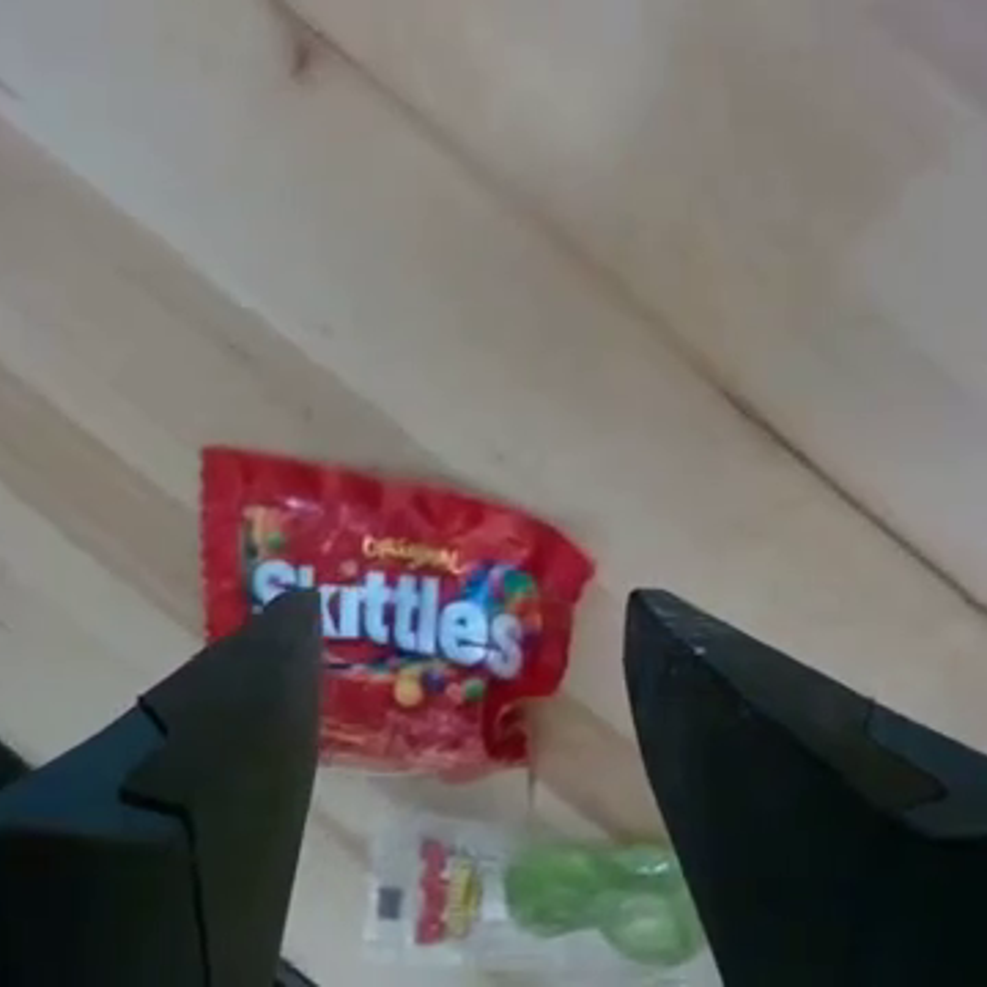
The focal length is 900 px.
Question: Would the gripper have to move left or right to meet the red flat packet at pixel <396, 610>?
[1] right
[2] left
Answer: 2

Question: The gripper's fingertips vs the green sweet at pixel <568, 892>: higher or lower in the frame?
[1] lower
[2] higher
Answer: 2

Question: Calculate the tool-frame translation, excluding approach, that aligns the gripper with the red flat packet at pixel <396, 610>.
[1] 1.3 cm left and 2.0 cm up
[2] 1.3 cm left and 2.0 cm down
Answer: 2

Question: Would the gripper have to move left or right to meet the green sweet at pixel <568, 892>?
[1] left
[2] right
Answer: 2

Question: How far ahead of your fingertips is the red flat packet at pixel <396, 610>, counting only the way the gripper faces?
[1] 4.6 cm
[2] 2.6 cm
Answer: 1

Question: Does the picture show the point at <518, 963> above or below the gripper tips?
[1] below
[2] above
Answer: 1

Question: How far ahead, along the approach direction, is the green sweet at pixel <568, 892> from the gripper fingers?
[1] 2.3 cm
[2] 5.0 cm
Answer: 2

